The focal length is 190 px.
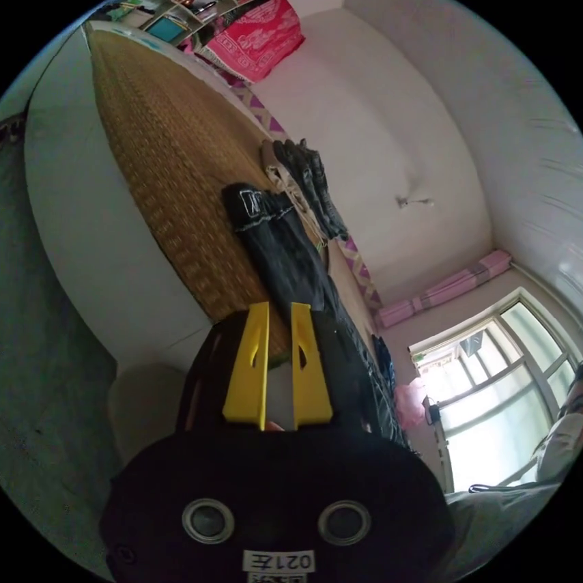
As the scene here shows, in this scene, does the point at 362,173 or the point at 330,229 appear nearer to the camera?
the point at 330,229

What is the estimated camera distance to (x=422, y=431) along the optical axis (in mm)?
1259

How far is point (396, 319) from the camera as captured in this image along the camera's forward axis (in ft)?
8.249

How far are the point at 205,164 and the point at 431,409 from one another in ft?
7.537

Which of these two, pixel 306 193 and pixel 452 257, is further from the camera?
pixel 452 257

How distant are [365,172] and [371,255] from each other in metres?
1.109

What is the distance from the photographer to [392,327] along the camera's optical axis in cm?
251.0

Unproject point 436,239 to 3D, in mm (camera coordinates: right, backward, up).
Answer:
(2038, -2225, 743)

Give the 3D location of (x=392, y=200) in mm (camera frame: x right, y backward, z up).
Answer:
(1297, -2129, 1169)

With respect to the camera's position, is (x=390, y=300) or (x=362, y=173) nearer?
(x=362, y=173)

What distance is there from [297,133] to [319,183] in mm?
2023

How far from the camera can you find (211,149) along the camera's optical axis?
26.1cm

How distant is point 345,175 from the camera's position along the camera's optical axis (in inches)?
82.64

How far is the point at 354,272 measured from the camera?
2.675 meters

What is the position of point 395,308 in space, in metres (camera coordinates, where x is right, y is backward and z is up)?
(1.485, -2.516, -0.232)

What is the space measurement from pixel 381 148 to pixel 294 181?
2.171 metres

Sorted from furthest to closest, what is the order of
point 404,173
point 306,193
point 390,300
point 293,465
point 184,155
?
point 390,300, point 404,173, point 306,193, point 184,155, point 293,465

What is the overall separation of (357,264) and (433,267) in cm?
120.2

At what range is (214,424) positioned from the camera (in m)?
0.053

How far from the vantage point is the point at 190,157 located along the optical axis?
19.0 centimetres

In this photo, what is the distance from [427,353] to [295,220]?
2444 mm

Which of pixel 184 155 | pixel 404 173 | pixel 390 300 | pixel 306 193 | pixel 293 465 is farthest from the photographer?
pixel 390 300

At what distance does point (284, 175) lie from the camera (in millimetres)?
526
